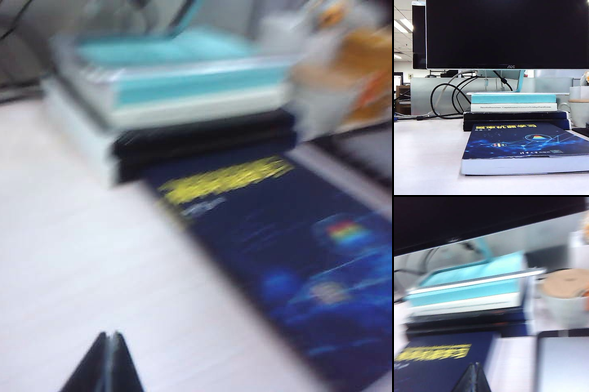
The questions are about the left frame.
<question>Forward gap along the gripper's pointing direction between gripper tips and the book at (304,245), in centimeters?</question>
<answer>~19.1 cm.</answer>
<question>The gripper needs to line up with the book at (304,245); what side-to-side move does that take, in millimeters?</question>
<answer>Right by 140 mm.</answer>
